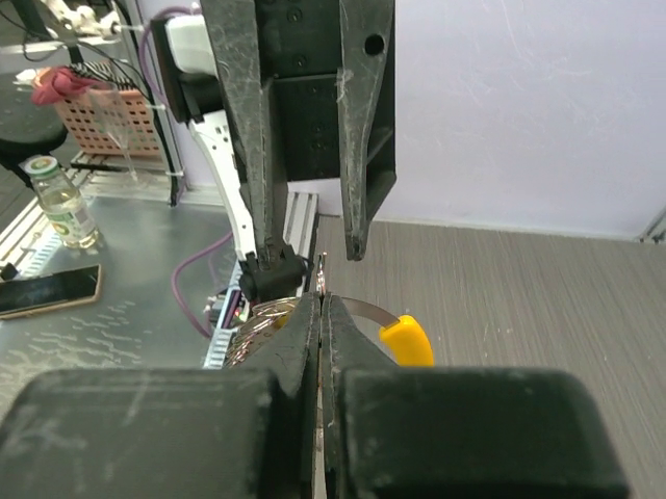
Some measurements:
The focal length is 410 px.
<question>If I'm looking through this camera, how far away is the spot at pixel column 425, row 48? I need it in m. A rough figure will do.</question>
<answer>~0.65 metres</answer>
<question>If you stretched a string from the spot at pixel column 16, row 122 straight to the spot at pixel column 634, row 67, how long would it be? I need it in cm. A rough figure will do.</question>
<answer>~165 centimetres</answer>
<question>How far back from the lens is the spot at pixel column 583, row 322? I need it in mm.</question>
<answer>~673 millimetres</answer>
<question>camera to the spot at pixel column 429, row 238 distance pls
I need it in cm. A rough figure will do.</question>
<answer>~80 centimetres</answer>
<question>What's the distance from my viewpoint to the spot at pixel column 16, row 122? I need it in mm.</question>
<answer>~1318 millimetres</answer>
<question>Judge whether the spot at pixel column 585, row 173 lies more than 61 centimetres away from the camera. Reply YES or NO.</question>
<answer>YES</answer>
